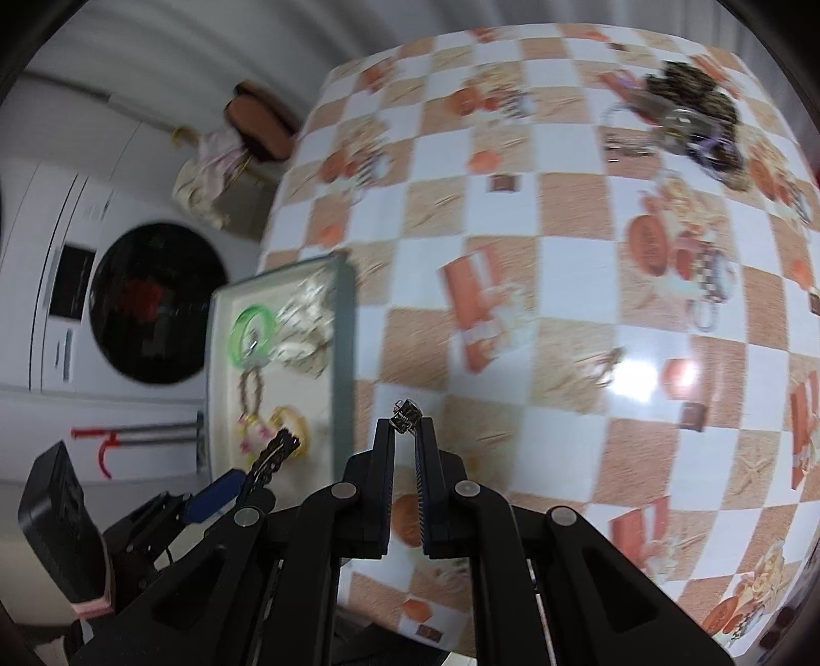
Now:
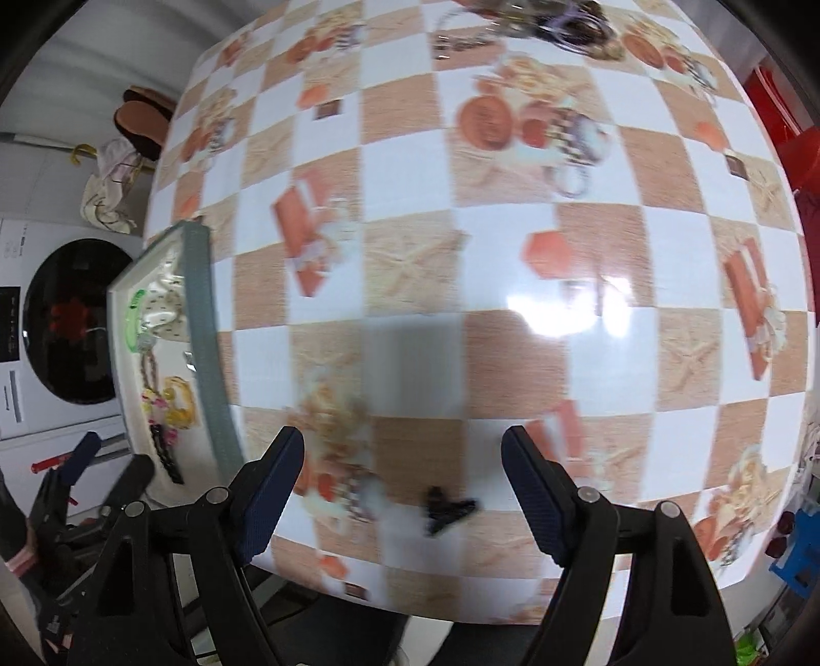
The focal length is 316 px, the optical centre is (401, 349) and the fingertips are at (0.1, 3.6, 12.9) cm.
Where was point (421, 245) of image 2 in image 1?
[587, 352]
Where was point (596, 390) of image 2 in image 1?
[685, 489]
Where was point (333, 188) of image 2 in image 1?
[510, 271]
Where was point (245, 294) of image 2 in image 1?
[398, 350]
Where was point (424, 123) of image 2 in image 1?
[598, 230]
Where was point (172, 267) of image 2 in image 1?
[318, 301]
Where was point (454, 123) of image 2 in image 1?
[623, 238]
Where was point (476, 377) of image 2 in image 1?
[606, 471]
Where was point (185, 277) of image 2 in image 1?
[336, 319]
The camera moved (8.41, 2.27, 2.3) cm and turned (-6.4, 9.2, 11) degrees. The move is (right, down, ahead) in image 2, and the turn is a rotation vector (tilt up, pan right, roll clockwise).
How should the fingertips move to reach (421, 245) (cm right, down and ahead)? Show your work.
Same point in image 1: (587, 352)
Lens distortion: too large to triangulate
Depth: about 19.5 cm
Right of the camera: about 1.3 cm
Down from the camera: about -6.7 cm
Offset = (right, down, depth) - fingertips = (1.3, -6.7, 19.5) - (0.1, 3.6, 12.9) = (1.2, -10.3, 6.6) cm
Would closing now pinch that exact spot? no
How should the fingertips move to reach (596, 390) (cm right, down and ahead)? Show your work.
Same point in image 1: (685, 489)
Lens distortion: too large to triangulate
Depth: about 16.6 cm
Right of the camera: about 12.0 cm
Down from the camera: about 2.5 cm
Offset = (right, down, depth) - fingertips = (12.0, 2.5, 16.6) - (0.1, 3.6, 12.9) = (11.9, -1.1, 3.7) cm
Would closing now pinch that exact spot? no
